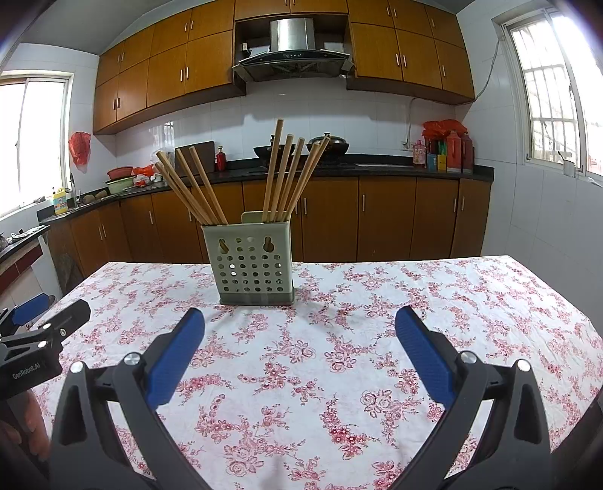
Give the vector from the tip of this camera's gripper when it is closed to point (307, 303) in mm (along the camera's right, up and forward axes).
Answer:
(10, -58, 246)

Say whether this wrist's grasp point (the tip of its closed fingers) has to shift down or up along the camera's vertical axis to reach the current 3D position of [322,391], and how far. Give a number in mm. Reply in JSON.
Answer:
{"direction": "down", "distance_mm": 121}

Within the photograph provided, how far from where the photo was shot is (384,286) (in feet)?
1.34

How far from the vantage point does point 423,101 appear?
1628 millimetres

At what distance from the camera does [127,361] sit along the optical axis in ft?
0.20

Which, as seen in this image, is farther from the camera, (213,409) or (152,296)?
(152,296)

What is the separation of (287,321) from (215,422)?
0.19 meters

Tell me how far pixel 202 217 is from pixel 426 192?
1532mm

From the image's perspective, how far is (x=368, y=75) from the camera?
1.29 metres

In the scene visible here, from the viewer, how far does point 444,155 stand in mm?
1585

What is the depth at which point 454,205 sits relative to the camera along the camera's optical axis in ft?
4.67

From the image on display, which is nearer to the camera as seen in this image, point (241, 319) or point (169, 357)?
point (169, 357)

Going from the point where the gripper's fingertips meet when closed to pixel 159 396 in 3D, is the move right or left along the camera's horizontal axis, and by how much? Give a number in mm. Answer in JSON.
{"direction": "left", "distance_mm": 52}

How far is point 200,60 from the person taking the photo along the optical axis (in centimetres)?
123.6

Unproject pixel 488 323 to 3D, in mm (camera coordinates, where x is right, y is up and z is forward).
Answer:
(306, -126, 268)

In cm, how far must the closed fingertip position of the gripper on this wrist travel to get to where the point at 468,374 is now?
9.4

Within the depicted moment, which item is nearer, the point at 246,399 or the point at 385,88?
the point at 246,399

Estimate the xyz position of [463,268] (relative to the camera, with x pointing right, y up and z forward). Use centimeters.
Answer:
(38.5, -5.3, 44.8)

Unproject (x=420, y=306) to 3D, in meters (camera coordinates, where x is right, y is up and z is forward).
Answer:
(0.200, -0.101, 0.343)

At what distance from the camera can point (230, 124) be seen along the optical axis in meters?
1.78

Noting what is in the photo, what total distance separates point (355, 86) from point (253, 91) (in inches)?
34.62

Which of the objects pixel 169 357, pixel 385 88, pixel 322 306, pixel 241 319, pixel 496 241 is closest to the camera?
pixel 169 357

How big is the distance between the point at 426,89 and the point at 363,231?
1.35 meters

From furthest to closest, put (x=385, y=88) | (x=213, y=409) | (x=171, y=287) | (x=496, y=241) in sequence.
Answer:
(x=385, y=88) > (x=496, y=241) > (x=171, y=287) > (x=213, y=409)

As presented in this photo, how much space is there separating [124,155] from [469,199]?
332.3cm

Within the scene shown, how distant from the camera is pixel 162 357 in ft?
0.23

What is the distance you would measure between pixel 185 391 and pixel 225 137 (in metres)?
2.05
